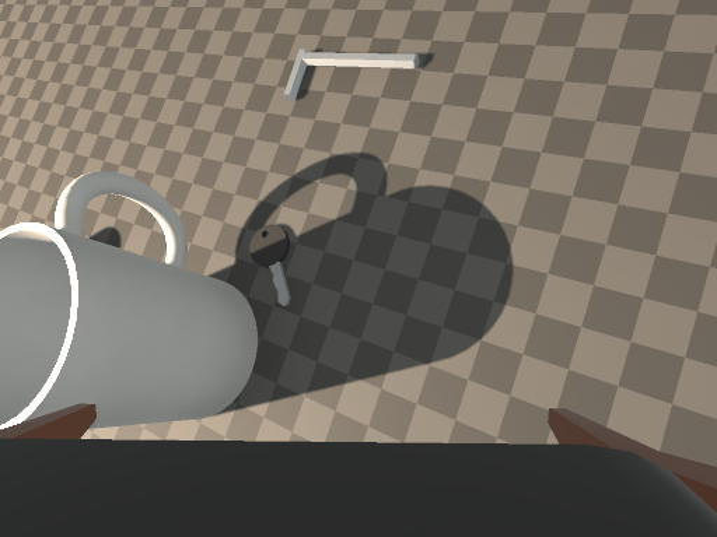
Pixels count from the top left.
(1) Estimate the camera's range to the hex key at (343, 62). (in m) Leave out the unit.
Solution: 0.248
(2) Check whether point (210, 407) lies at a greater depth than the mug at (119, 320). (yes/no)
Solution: Yes
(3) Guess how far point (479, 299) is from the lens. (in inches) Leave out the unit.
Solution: 7.7
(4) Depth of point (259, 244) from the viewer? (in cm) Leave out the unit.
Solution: 24.3
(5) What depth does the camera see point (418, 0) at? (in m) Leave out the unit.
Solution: 0.245
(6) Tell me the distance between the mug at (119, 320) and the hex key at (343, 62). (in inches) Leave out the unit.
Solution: 6.8
